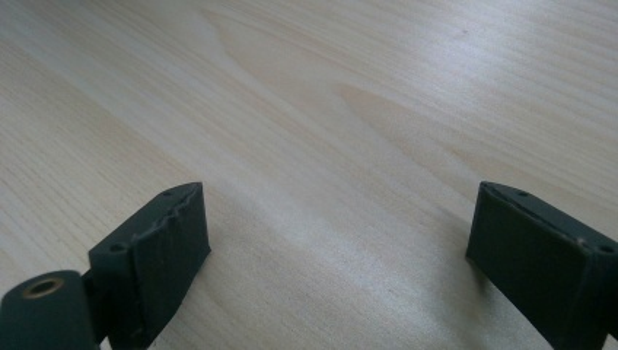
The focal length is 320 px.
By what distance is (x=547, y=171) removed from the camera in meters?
0.114

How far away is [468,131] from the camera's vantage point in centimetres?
12.2

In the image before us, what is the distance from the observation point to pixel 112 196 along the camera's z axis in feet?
0.361

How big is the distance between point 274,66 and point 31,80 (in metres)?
0.106

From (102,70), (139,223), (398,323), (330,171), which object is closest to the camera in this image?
(139,223)

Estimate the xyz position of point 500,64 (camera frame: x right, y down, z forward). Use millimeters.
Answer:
(85, -49, 140)

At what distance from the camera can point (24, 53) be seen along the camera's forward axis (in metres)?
0.146

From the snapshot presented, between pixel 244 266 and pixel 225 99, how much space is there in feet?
0.226

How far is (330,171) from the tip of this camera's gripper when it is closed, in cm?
0.8

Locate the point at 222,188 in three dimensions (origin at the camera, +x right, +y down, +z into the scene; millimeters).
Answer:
(-30, 5, 111)

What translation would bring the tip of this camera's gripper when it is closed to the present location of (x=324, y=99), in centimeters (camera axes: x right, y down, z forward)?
(-0.2, -3.7, 1.8)

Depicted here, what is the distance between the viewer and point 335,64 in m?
0.140

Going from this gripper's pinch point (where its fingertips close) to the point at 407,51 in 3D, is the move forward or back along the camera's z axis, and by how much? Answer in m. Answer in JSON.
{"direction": "forward", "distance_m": 0.032}

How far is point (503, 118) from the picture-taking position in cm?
12.5

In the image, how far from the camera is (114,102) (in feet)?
0.429

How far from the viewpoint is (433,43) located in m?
0.147

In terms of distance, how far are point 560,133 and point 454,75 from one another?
4.7 centimetres

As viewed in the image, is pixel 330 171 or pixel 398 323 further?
pixel 330 171

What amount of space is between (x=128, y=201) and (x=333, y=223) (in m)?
0.071

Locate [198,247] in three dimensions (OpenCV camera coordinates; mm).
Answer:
(-29, 20, 85)

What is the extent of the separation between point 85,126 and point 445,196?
0.458 feet

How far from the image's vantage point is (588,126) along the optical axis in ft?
0.406

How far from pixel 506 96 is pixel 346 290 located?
0.342 feet

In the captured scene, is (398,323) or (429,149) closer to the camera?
(398,323)

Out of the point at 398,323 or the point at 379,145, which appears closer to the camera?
the point at 398,323

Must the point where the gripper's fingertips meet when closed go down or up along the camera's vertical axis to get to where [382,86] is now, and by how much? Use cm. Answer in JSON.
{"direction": "up", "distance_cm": 4.4}

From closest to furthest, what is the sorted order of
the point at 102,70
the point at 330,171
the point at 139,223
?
the point at 139,223 < the point at 330,171 < the point at 102,70
